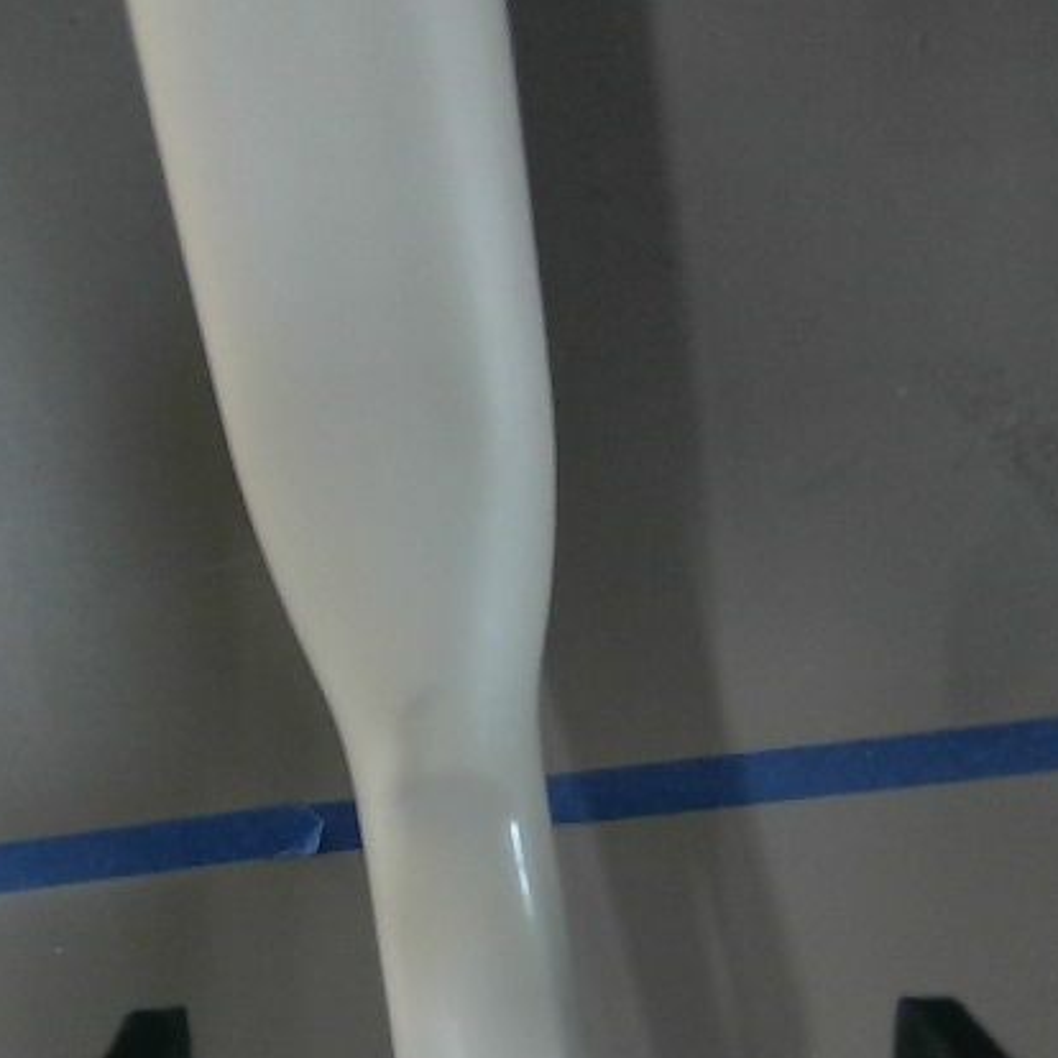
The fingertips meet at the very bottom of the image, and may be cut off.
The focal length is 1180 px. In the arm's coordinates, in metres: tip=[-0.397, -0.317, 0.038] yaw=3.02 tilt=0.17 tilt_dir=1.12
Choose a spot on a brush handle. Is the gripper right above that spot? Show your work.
Brush handle: pixel (338, 129)
Going straight down, the gripper lands at: (536, 1037)
Offset right in the image ~ -0.021 m
Offset up in the image ~ 0.114 m
Image right, in the arm's axes = (cos(yaw), sin(yaw)) = (cos(3.02), sin(3.02)) = (-0.993, 0.121)
Image up, in the arm's axes = (-sin(yaw), cos(yaw)) = (-0.121, -0.993)
Move = offset right * image right + offset up * image up = -0.021 * (-0.993, 0.121) + 0.114 * (-0.121, -0.993) = (0.007, -0.116) m
Target = tip + move = (-0.397, -0.317) + (0.007, -0.116) = (-0.390, -0.433) m
Distance to move = sqrt(0.007**2 + (-0.116)**2) = 0.116 m
Lined up (within 0.02 m)? 0.116 >= 0.02, so no
